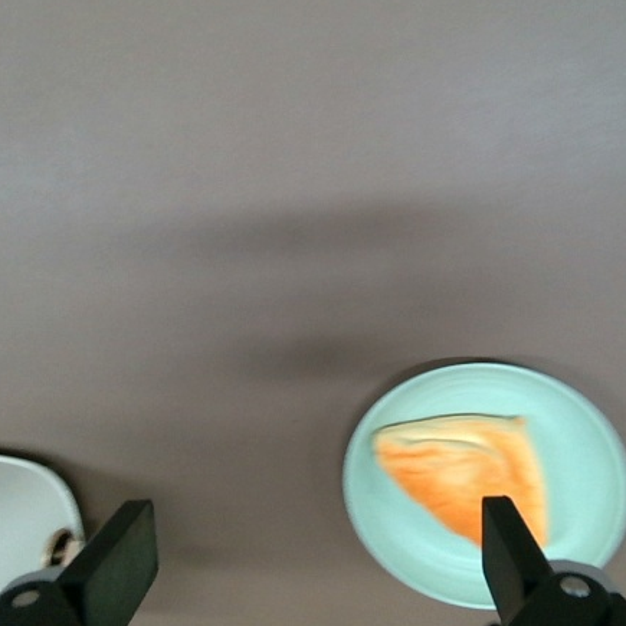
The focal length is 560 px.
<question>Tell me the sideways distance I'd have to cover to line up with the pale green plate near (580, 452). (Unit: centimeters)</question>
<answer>16.7 cm right</answer>
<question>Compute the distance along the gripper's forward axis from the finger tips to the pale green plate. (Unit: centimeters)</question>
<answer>23.2 cm</answer>
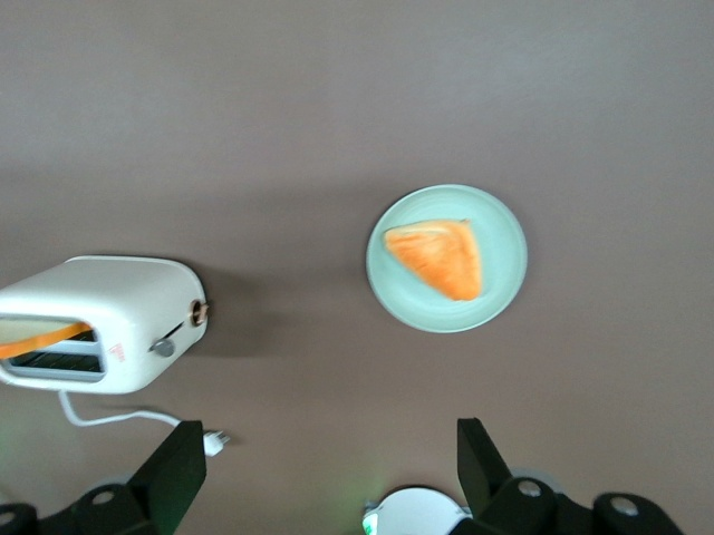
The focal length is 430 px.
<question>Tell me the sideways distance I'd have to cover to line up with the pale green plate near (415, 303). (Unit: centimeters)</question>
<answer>8.1 cm right</answer>
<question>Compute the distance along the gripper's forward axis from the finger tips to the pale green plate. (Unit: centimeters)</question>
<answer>43.1 cm</answer>
